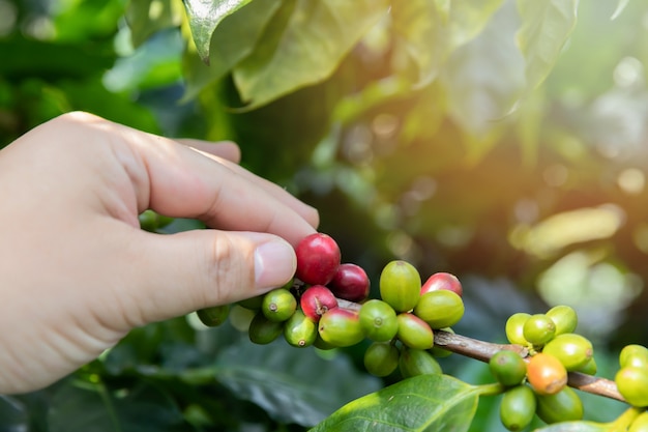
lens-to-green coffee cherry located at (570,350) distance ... 31 centimetres.
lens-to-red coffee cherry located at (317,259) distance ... 34 centimetres.
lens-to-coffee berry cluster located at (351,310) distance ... 34 centimetres.
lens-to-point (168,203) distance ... 34 centimetres.
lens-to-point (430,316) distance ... 32 centimetres.
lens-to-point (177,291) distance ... 32 centimetres.
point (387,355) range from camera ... 33 centimetres.
